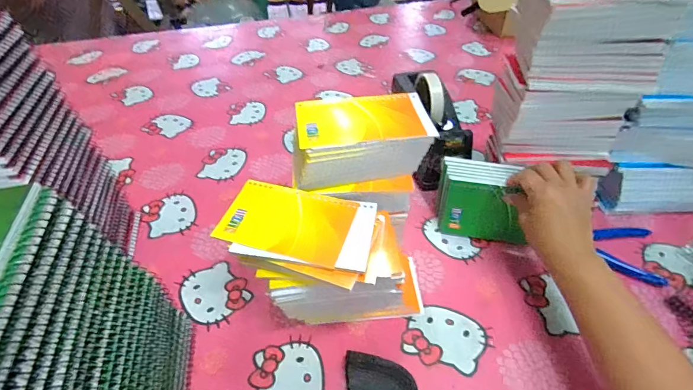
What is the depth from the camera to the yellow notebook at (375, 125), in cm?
40.6
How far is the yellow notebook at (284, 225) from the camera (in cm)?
38.0
